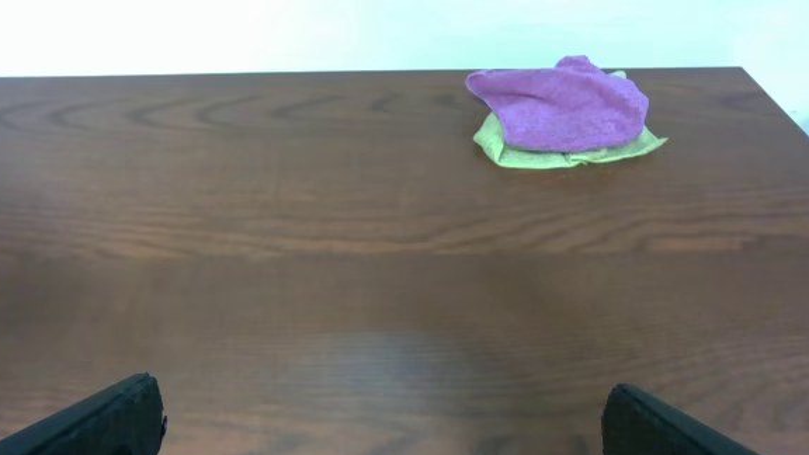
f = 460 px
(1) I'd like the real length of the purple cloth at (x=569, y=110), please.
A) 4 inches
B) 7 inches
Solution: B)
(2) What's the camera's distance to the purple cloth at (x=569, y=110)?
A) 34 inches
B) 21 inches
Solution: B)
